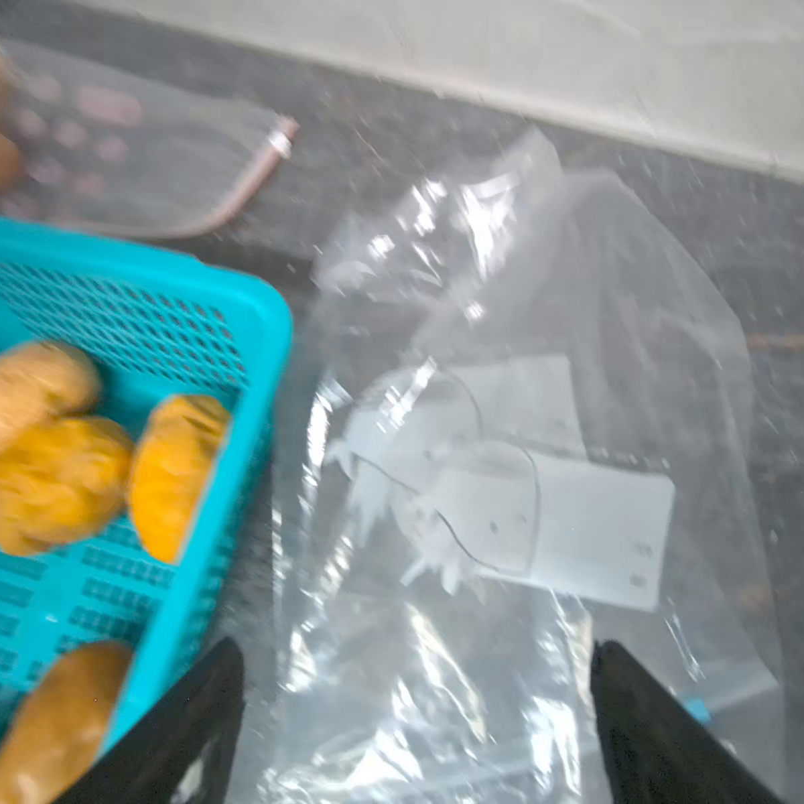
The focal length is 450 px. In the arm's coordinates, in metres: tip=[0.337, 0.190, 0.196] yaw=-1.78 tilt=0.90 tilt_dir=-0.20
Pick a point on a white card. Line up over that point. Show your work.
White card: pixel (570, 529)
Spot straight below the gripper: (428, 639)
Gap right in the picture ~ 0.089 m
Gap up in the picture ~ 0.060 m
Picture right, in the arm's axes = (cos(yaw), sin(yaw)) = (cos(-1.78), sin(-1.78)) = (-0.208, -0.978)
Picture up, in the arm's axes = (-sin(yaw), cos(yaw)) = (0.978, -0.208)
Move = gap right * picture right + gap up * picture up = 0.089 * (-0.208, -0.978) + 0.060 * (0.978, -0.208) = (0.040, -0.100) m
New position = tip + move = (0.337, 0.190) + (0.040, -0.100) = (0.377, 0.090) m
Length of the move = sqrt(0.040**2 + (-0.100)**2) = 0.108 m
Lined up before the move (within 0.02 m)? 0.108 >= 0.02, so no
